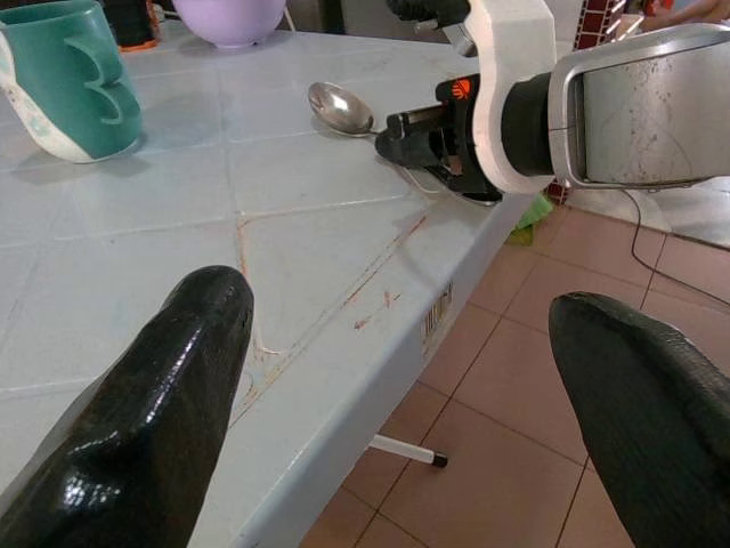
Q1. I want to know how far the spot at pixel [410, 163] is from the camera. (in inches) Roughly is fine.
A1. 11

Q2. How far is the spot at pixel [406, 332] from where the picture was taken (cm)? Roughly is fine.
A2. 20

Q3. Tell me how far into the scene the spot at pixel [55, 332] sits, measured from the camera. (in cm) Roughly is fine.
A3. 21

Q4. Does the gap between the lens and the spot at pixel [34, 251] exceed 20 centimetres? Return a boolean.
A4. True

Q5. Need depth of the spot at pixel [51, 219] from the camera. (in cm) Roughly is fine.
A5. 29

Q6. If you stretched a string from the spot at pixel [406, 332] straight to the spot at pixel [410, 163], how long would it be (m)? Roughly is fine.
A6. 0.13

